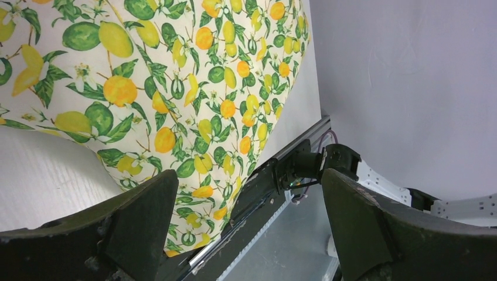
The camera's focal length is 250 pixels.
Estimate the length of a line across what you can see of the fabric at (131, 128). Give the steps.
Real size ≈ 26.7 cm
Edges: (15, 128), (273, 128)
Size in the image = 273 - 15 = 258 px
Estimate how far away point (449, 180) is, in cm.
73.4
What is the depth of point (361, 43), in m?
0.737
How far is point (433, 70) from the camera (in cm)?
66.4
